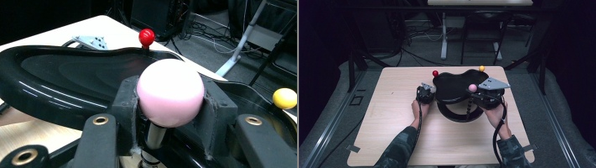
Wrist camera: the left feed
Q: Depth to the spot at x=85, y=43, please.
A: The spot at x=85, y=43 sits about 30.5 centimetres away.
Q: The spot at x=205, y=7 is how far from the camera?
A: Its depth is about 208.4 centimetres.
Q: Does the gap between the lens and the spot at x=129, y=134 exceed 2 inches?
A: Yes.
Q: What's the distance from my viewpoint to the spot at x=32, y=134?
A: Depth: 32.3 centimetres.
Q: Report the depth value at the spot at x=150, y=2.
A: That's 165.0 centimetres.
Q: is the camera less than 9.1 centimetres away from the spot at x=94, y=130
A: Yes.
